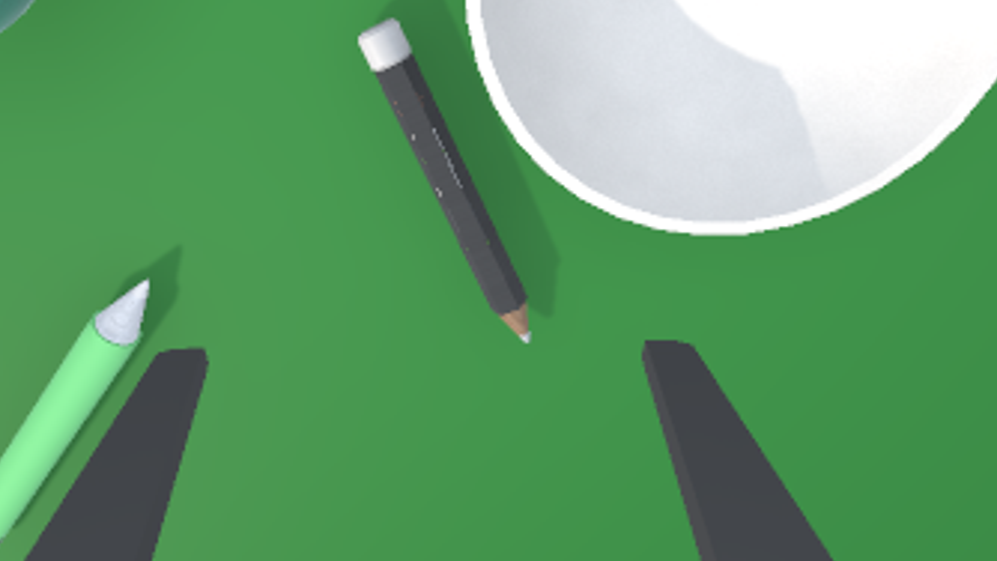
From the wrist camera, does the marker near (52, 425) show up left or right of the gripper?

It's left for the marker near (52, 425).

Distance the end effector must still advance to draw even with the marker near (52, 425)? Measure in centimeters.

Around 6.2 centimetres forward.

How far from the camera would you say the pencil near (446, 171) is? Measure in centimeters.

It's 20.2 centimetres away.

